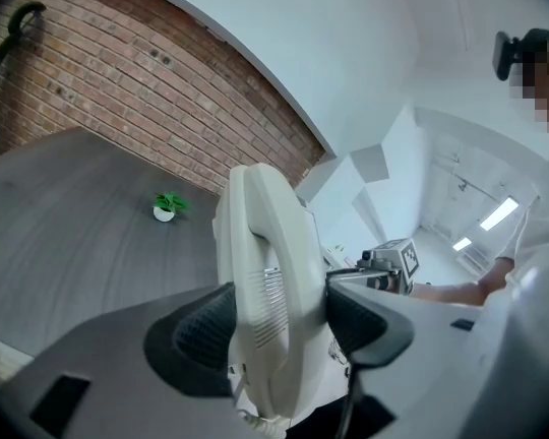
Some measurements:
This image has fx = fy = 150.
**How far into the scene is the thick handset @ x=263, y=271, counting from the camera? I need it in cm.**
Estimated at 9.7 centimeters.

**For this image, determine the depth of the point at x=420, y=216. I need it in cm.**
That's 347.8 centimeters.

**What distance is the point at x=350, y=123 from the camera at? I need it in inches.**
Approximately 32.3 inches.

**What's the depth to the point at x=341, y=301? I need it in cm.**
That's 7.2 centimeters.

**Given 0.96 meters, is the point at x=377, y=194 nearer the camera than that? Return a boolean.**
False

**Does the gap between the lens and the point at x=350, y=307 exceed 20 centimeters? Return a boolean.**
False

